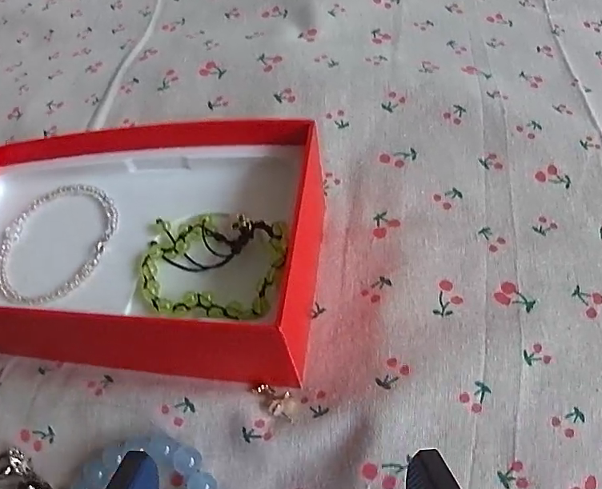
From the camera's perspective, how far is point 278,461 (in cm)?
17.0

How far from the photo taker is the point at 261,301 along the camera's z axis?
0.166 metres

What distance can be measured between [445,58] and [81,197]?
0.221 meters

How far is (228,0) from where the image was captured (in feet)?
1.121

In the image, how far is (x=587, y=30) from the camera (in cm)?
28.9

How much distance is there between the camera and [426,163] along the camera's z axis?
23.8 cm

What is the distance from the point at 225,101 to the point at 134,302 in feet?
0.472

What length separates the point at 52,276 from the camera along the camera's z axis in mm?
194

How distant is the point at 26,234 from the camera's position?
210mm

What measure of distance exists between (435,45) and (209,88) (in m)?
0.144

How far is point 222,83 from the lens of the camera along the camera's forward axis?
0.283 m

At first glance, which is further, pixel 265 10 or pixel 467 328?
pixel 265 10

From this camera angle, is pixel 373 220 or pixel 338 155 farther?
pixel 338 155

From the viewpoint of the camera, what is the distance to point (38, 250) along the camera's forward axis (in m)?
0.204

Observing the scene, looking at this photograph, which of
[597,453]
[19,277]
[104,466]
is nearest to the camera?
[597,453]

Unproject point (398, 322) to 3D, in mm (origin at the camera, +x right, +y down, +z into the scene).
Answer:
(39, 31, 192)

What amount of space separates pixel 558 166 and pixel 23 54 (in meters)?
0.424

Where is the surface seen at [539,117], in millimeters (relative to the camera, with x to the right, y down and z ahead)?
(128, -74, 242)

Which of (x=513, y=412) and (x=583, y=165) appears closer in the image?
(x=513, y=412)

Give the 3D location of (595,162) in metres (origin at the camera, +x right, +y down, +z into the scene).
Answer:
(0.151, -0.049, 0.221)

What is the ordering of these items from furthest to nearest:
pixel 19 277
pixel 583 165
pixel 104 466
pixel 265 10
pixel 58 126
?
1. pixel 265 10
2. pixel 58 126
3. pixel 583 165
4. pixel 19 277
5. pixel 104 466

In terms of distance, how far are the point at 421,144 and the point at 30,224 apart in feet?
0.646

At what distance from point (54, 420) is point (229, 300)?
10.3cm
